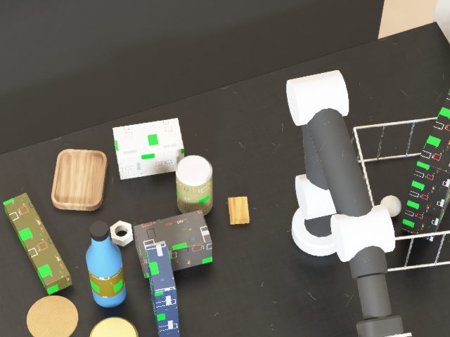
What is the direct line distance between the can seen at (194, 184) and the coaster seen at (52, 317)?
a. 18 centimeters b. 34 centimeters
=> b
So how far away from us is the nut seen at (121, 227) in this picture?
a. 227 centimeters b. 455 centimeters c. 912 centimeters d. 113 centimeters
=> a
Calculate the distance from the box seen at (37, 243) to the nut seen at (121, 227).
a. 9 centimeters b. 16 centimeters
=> b
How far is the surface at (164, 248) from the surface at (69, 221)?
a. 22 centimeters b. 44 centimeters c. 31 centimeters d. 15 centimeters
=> c
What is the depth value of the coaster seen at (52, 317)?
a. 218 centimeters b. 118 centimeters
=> a
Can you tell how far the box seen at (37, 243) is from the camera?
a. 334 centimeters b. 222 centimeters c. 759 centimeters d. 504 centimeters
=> b
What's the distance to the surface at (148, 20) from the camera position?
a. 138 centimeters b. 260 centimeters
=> b
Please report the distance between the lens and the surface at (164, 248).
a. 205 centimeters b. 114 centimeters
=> a
